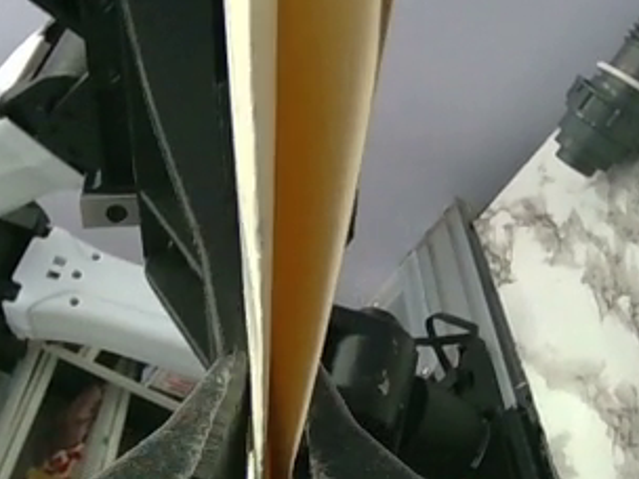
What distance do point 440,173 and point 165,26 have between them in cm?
62.9

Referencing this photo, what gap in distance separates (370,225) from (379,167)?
0.066 m

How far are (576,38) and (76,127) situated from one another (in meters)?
0.523

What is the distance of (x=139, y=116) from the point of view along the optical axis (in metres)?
0.208

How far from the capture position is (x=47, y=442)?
104.48 inches

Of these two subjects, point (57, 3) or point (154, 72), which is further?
point (57, 3)

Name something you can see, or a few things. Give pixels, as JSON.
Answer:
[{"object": "pale sheet", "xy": [295, 68]}]

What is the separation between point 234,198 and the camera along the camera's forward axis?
0.183 m

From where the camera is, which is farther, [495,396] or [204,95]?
[495,396]

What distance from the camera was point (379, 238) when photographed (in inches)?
32.91

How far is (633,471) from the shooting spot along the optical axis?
17.75 inches

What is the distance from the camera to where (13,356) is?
275.0 cm

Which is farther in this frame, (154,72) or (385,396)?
(385,396)

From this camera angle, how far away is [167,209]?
0.210m

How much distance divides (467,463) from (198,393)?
463mm

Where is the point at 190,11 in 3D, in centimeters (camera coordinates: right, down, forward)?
(-2.9, -5.1, 18.4)

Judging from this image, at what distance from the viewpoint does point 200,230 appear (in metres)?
0.180

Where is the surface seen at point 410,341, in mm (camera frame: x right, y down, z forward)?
(60, 67, 542)
